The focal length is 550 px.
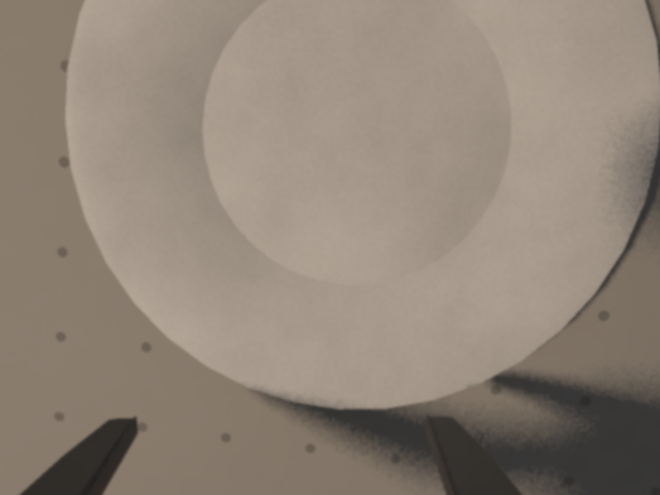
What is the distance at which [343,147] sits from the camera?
151 millimetres

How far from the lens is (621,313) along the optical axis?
0.529 feet

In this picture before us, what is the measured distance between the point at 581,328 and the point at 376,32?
0.104 metres

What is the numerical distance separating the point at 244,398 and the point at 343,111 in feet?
0.302

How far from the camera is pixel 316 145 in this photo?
151 millimetres

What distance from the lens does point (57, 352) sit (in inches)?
6.68

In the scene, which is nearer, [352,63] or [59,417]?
[352,63]

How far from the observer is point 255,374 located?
153 millimetres

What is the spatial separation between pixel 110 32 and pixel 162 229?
52mm

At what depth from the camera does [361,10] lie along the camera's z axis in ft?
0.474

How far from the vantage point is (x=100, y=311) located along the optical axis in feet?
0.547

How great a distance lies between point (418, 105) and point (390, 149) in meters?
0.014

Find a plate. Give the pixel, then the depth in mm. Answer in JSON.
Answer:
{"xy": [362, 153], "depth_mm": 151}

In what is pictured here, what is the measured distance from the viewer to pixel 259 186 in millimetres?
154

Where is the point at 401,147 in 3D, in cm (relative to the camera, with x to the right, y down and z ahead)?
(2.0, -2.8, 15.1)

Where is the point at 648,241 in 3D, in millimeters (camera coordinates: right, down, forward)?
(91, -2, 157)
